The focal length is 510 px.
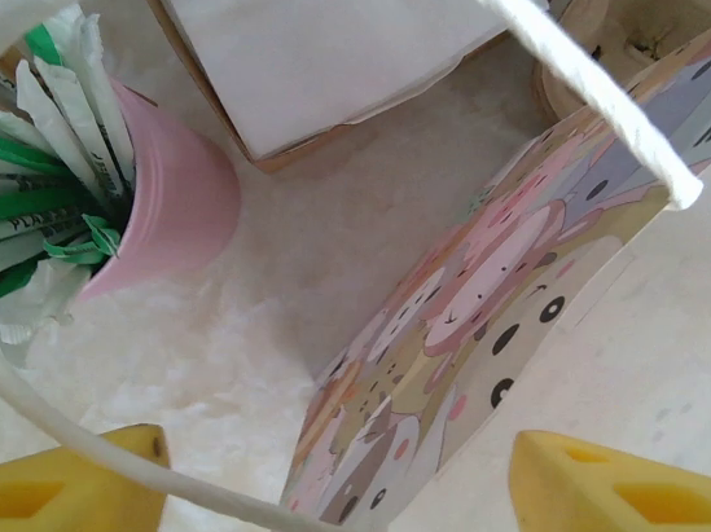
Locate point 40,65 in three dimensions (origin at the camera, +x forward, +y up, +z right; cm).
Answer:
(13.9, 5.6, -8.8)

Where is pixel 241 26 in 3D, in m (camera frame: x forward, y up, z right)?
(0.297, 0.142, -0.067)

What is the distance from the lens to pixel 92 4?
13.49 inches

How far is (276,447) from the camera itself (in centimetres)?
36.3

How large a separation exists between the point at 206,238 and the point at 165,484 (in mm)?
242

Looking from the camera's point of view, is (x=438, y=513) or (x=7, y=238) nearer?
(x=7, y=238)

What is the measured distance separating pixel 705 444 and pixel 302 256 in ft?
1.014

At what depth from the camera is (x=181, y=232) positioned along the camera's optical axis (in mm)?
258

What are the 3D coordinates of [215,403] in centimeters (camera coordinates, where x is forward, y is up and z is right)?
(36.2, -9.9, -10.0)

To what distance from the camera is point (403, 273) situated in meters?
0.353

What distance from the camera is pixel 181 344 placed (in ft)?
1.178

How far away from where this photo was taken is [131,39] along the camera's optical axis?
0.344 meters

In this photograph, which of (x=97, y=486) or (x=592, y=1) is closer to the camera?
(x=97, y=486)

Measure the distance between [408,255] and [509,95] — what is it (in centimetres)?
12.7

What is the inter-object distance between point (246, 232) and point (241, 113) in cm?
8.7

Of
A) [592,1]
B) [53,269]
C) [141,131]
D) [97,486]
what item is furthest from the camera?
[592,1]

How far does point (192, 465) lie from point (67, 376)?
11.2cm

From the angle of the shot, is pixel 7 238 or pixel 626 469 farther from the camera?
pixel 7 238

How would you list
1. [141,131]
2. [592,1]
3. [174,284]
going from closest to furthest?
[141,131] < [592,1] < [174,284]

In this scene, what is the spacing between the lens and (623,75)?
0.312 m

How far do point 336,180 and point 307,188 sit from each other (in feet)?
0.067

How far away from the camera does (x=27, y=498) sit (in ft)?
0.229

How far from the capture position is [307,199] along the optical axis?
1.152 ft
